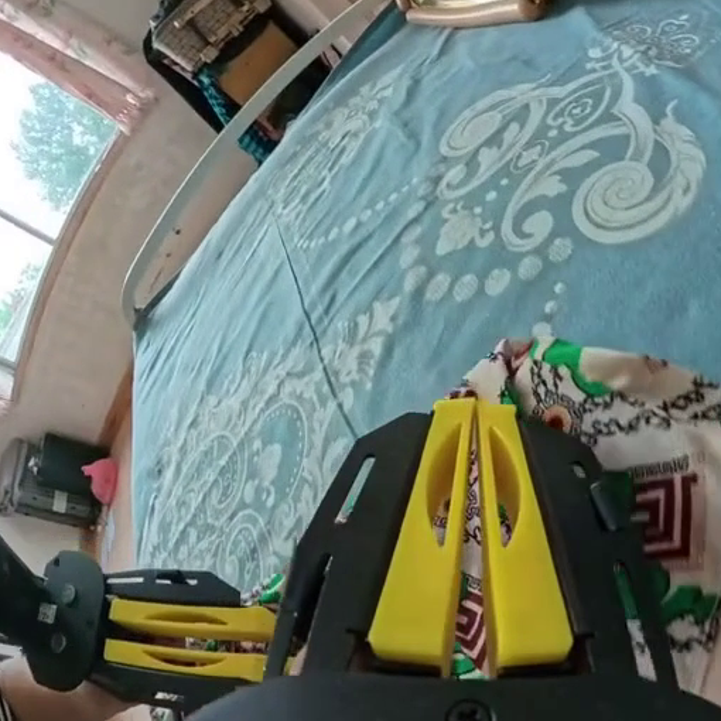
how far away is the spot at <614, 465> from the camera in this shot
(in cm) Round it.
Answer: 12 cm from the camera.
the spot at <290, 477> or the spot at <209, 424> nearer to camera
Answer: The spot at <290, 477> is nearer.
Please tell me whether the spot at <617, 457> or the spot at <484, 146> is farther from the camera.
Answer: That would be the spot at <484, 146>.
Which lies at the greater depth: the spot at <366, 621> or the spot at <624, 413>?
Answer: The farther one is the spot at <624, 413>.
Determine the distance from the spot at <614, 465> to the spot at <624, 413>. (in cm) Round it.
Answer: Somewhere around 2 cm.
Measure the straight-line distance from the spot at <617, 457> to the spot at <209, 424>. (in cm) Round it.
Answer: About 41 cm apart.
